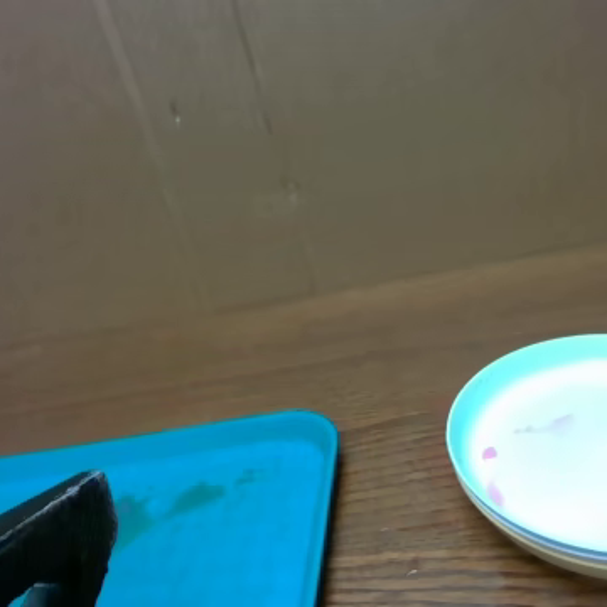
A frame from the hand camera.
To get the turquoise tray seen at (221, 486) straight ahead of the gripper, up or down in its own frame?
Move down.
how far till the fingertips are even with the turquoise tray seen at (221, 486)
8.6 inches.
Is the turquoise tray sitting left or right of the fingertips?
Left, as far as I can tell.
